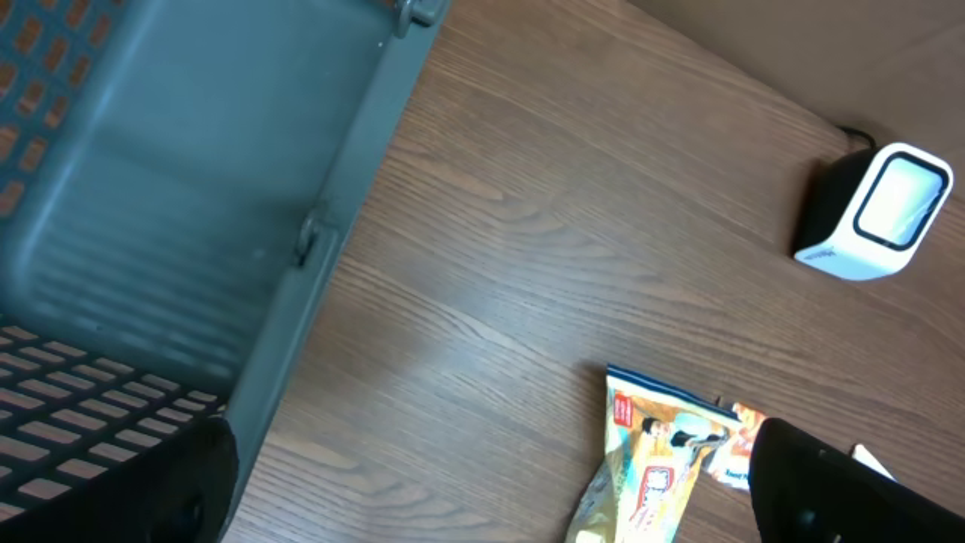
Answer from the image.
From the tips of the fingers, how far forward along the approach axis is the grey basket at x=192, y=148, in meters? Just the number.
0.364
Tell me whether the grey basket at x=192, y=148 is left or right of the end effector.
left
